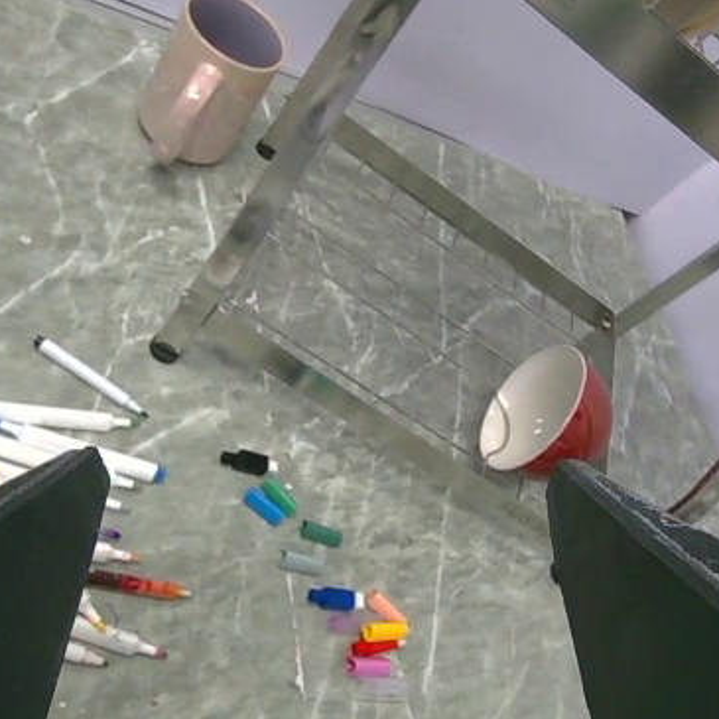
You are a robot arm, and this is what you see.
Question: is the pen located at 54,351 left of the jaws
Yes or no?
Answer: yes

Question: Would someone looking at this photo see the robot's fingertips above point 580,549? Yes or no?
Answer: yes

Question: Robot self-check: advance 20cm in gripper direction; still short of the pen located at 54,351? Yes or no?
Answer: yes

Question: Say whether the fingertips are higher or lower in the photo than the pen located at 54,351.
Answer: lower

